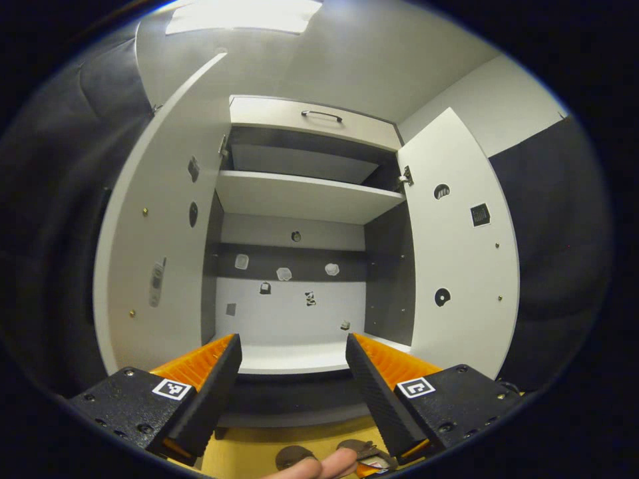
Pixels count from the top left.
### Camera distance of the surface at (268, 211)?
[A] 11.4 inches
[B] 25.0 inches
[B]

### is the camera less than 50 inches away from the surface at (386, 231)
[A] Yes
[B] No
[A]

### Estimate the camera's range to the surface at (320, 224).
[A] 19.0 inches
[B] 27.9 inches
[B]

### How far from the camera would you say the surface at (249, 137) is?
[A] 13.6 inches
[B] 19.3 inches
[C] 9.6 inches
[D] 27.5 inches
[B]

